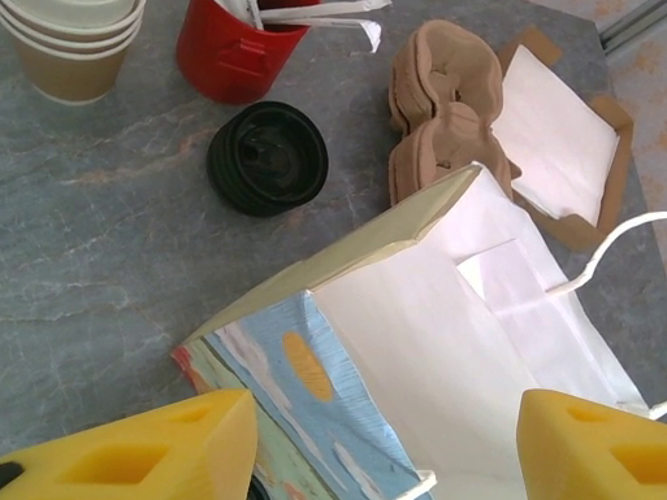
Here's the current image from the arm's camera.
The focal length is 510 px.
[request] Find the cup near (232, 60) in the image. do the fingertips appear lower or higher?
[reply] lower
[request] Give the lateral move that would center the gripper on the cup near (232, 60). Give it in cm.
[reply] left: 12.4 centimeters
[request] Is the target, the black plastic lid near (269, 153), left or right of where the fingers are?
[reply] left
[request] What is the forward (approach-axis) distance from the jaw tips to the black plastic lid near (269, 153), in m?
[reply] 0.340 meters
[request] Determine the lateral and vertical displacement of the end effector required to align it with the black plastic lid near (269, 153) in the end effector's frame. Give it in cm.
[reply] left: 9.9 centimeters; down: 6.2 centimeters
